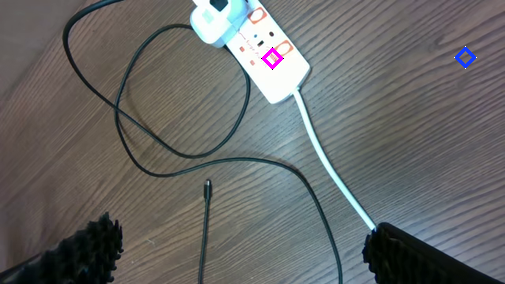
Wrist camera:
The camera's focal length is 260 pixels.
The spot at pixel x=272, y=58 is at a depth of 31 centimetres.
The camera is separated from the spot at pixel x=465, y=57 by 28 centimetres.
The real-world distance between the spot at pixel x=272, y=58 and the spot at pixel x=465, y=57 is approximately 21 centimetres.
